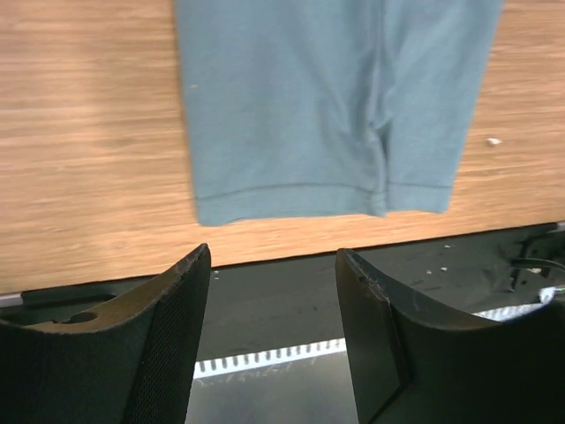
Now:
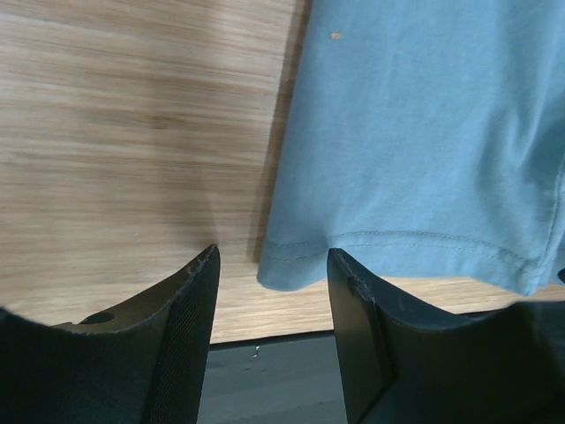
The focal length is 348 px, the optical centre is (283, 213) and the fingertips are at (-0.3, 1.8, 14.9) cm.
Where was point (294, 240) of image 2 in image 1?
[211, 195]
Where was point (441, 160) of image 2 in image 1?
[292, 136]
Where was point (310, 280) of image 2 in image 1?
[225, 219]
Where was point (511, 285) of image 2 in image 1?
[369, 211]
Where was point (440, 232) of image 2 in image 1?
[312, 182]
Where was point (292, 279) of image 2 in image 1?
[214, 219]
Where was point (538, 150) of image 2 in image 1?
[357, 119]
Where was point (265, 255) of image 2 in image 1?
[197, 207]
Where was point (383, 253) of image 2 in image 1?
[274, 199]
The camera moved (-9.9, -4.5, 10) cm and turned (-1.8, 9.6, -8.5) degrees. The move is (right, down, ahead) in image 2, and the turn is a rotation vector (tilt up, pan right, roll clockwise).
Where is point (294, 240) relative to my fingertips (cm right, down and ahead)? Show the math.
Match in image 1: (211, 195)
Lens distortion: small
With the camera's turn undone = (211, 195) rotated by (1.8, -9.6, 8.5) degrees = (152, 167)
Parallax in x = 152 - 294 = -142 px
Pixels from centre = 152 - 283 = -131 px
Depth = (focal length * move right - pixels from centre * move ahead) / parallax = (348 * (-9.9) - (-131) * 10) / (-142) = (-3445.2 - (-1310)) / (-142) = -2135.2 / (-142) = 15.0 cm
Right of the camera = (x - centre x) * depth / focal length = (294 - 283) * 15.0 / 348 = 0.5 cm
Down from the camera = (y - centre y) * depth / focal length = (240 - 213) * 15.0 / 348 = 1.2 cm
From the fingertips = (right, down, depth) - fingertips = (0.5, 1.2, 15.0) - (-0.3, 1.8, 14.9) = (0.8, -0.6, 0.1) cm
Between the fingers? maybe
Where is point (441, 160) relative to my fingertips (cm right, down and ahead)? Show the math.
Match in image 1: (292, 136)
Lens distortion: small
With the camera's turn undone = (292, 136) rotated by (1.8, -9.6, 8.5) degrees = (246, 122)
Parallax in x = 246 - 441 = -195 px
Pixels from centre = 246 - 283 = -37 px
Depth = (focal length * move right - pixels from centre * move ahead) / parallax = (348 * (-9.9) - (-37) * 10) / (-195) = (-3445.2 - (-370)) / (-195) = -3075.2 / (-195) = 15.8 cm
Right of the camera ≈ 7.3 cm
Down from the camera ≈ -2.5 cm
From the fingertips = (right, down, depth) - fingertips = (7.3, -2.5, 15.8) - (-0.3, 1.8, 14.9) = (7.6, -4.3, 0.9) cm
Between the fingers? no
